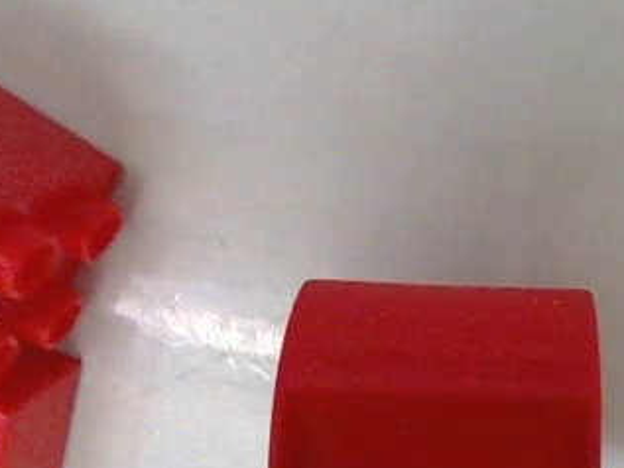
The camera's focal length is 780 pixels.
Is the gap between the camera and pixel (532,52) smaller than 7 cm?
no
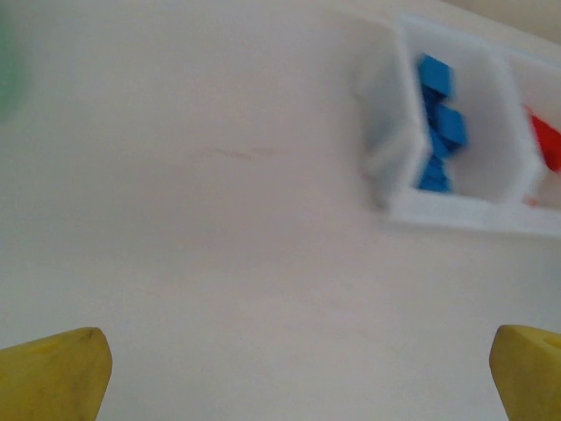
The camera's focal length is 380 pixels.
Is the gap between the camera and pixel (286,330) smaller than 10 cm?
no
